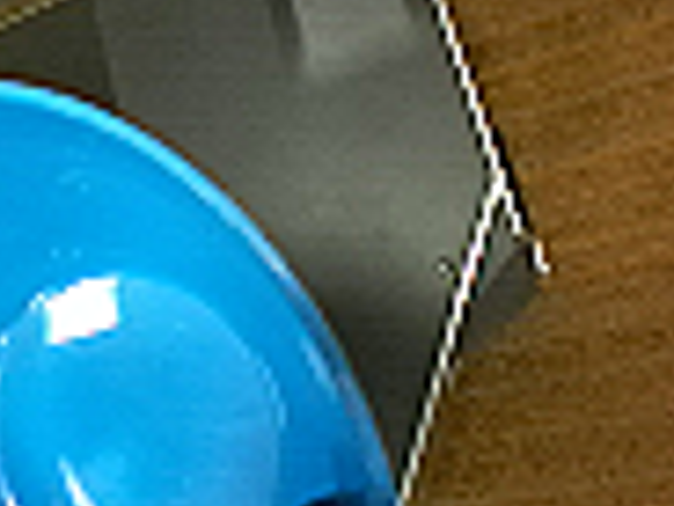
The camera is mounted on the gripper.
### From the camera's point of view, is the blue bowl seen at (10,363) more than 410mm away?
no

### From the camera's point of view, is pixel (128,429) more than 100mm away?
yes

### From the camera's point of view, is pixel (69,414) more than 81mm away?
yes

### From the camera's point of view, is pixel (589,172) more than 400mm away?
yes

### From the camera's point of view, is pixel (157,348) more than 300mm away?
no

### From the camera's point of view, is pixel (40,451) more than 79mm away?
yes

